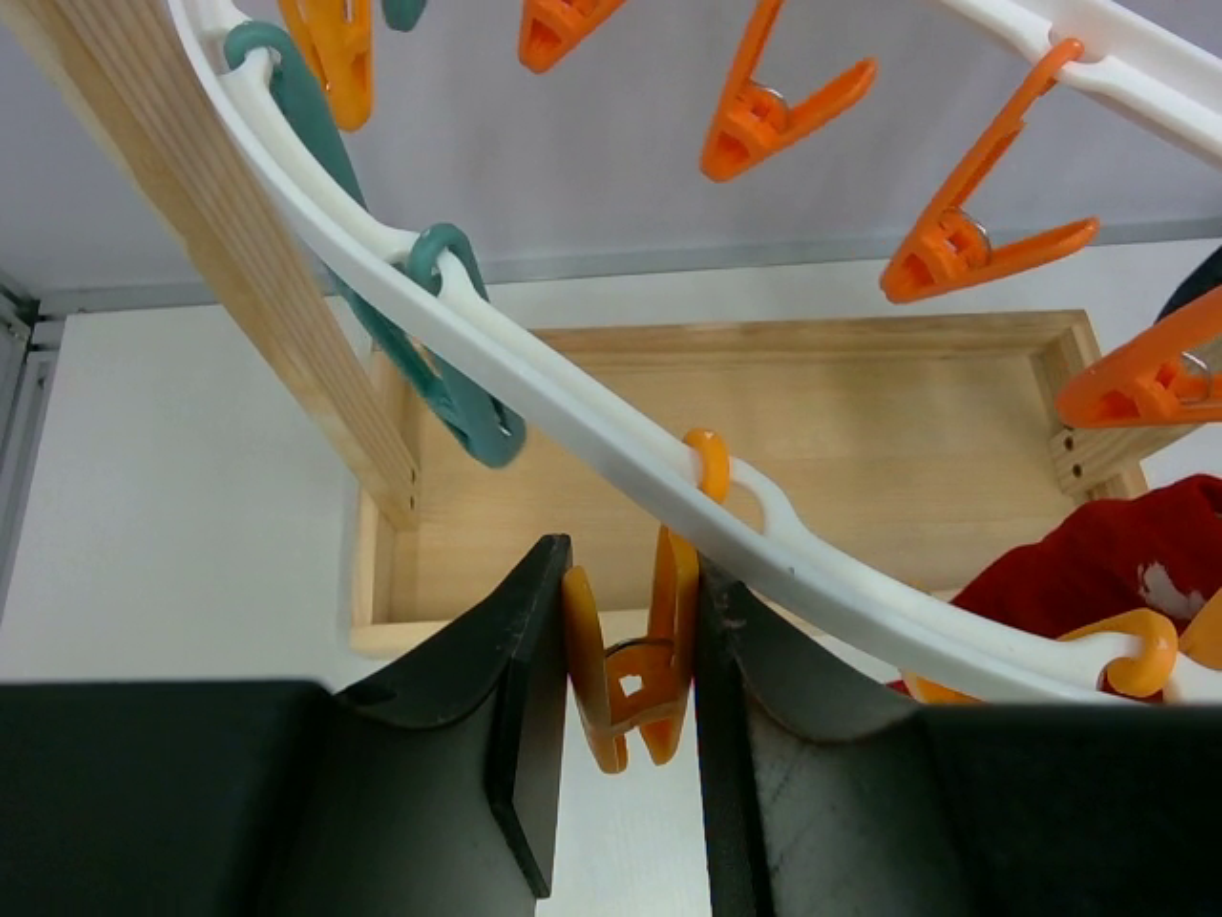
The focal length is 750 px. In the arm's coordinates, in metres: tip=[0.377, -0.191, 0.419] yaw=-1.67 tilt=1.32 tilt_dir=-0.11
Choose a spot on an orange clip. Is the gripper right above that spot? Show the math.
Orange clip: pixel (640, 660)
Where the gripper would land: (625, 555)
Offset right in the image: about 0.002 m
Offset up in the image: about -0.023 m
Image right, in the arm's axes = (cos(yaw), sin(yaw)) = (cos(-1.67), sin(-1.67)) = (-0.099, -0.995)
Image up, in the arm's axes = (-sin(yaw), cos(yaw)) = (0.995, -0.099)
Move = offset right * image right + offset up * image up = 0.002 * (-0.099, -0.995) + (-0.023) * (0.995, -0.099) = (-0.023, 0.000) m
Goal = tip + move = (0.377, -0.191) + (-0.023, 0.000) = (0.354, -0.191) m
Distance to move = sqrt((-0.023)^2 + 0.000^2) = 0.023 m
Lined up (within 0.02 m)? 0.023 >= 0.02, so no
